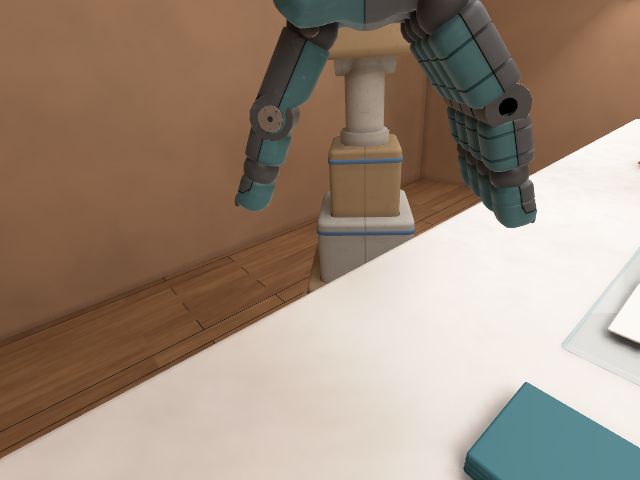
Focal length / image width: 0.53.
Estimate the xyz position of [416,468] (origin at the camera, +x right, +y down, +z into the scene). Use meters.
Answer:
(0.077, 0.182, 0.277)

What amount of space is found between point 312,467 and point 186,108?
1.831 meters

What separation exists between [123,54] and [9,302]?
1.217 m

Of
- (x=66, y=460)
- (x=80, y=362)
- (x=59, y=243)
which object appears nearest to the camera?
(x=66, y=460)

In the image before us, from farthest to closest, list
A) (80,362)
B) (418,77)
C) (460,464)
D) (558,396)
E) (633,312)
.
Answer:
(418,77) → (80,362) → (633,312) → (558,396) → (460,464)

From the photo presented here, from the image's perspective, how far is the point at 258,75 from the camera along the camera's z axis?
6.360ft

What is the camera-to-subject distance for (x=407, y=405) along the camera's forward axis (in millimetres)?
326

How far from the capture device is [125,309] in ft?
5.662

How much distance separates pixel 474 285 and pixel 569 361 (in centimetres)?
14.6

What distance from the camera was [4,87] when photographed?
1.324m

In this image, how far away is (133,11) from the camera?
1496 millimetres

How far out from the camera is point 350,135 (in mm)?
862

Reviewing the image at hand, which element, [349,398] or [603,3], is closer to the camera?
[349,398]

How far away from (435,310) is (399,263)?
118 millimetres

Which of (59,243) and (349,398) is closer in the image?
(349,398)

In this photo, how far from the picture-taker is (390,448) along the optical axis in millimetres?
292

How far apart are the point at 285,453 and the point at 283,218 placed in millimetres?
2122

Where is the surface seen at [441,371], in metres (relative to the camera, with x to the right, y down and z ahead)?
(0.126, 0.136, 0.358)

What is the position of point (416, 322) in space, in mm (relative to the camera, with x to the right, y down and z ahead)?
(118, 101, 425)

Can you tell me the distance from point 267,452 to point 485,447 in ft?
0.575

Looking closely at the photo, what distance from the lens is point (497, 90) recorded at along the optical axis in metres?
0.187

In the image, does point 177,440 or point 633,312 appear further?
point 633,312

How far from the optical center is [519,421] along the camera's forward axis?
0.280 metres
